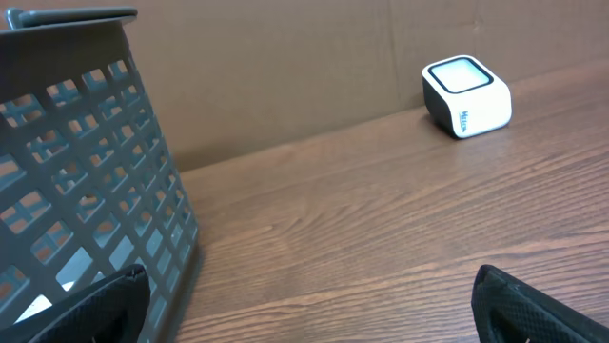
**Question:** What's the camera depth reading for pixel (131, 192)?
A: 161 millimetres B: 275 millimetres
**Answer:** B: 275 millimetres

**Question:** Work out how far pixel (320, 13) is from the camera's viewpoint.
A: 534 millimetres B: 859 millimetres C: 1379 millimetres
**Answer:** A: 534 millimetres

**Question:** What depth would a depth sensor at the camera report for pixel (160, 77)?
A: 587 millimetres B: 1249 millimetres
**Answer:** A: 587 millimetres

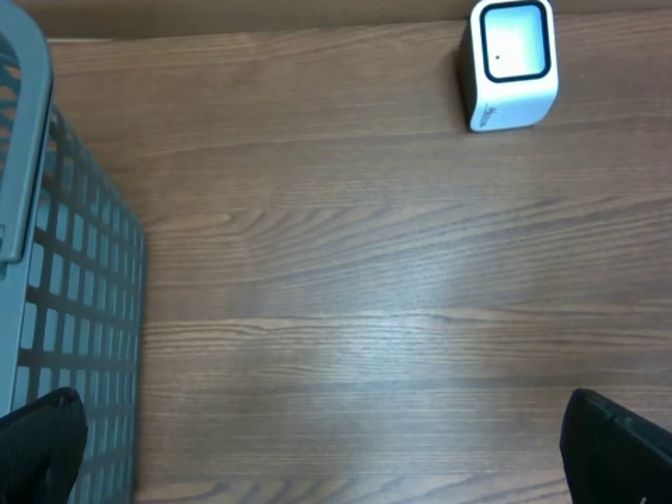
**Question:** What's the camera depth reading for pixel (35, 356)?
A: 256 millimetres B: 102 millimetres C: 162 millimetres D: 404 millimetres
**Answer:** A: 256 millimetres

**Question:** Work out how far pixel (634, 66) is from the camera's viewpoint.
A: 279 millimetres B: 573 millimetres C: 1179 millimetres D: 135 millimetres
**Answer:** B: 573 millimetres

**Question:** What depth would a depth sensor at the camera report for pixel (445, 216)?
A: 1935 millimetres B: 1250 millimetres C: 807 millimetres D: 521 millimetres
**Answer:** D: 521 millimetres

